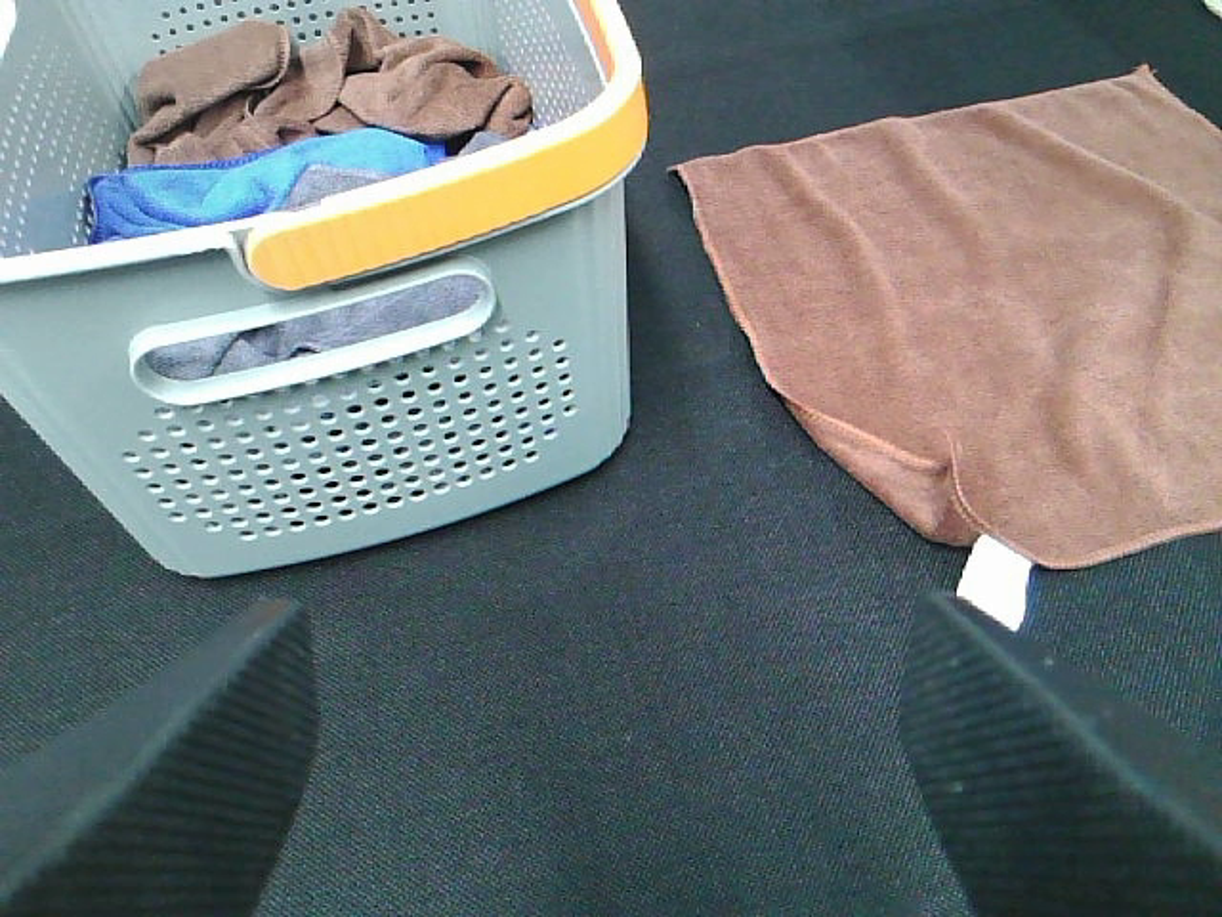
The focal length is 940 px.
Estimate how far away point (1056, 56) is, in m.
0.661
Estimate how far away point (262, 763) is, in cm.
10.3
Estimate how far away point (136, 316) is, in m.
0.300
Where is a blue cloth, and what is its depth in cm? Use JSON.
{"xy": [231, 182], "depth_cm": 49.8}
